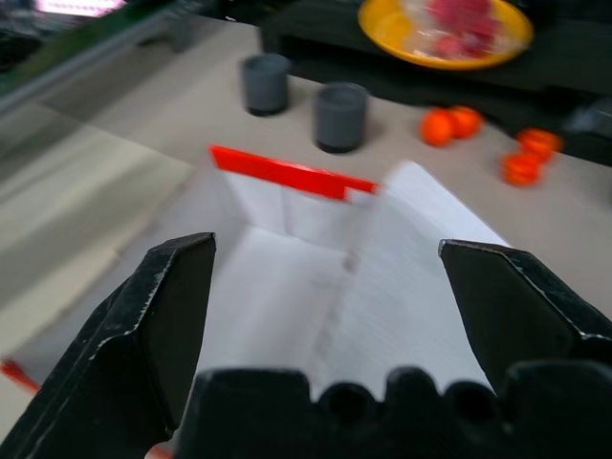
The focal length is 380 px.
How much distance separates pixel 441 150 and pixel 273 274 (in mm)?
258

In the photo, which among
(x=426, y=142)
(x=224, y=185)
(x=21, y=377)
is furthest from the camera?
(x=426, y=142)

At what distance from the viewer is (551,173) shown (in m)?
0.40

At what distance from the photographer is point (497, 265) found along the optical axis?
0.256 feet

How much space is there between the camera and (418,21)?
449 millimetres

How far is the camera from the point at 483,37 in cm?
41.9

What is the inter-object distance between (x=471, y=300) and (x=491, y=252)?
0.01 metres

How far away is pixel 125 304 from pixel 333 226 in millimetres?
252

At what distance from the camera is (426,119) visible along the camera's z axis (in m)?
0.44

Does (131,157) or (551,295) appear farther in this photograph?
(131,157)

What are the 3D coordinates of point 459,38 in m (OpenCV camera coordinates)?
(0.176, -0.212, 0.417)

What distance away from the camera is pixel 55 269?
0.35 meters

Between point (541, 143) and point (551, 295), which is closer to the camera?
point (551, 295)

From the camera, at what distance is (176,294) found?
0.07 m

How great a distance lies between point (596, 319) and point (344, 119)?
0.38 metres

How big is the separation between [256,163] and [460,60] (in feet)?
0.91

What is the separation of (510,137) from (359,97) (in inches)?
7.22

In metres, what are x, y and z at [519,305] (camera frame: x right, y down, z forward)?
(0.041, 0.014, 0.070)

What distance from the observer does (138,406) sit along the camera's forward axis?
0.06 meters

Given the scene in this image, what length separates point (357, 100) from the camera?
16.98 inches

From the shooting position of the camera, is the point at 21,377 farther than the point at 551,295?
Yes

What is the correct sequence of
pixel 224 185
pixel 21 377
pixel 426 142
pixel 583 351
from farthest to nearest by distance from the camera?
1. pixel 426 142
2. pixel 224 185
3. pixel 21 377
4. pixel 583 351

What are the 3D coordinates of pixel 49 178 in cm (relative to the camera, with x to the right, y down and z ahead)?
(-29.7, -6.0, 44.1)
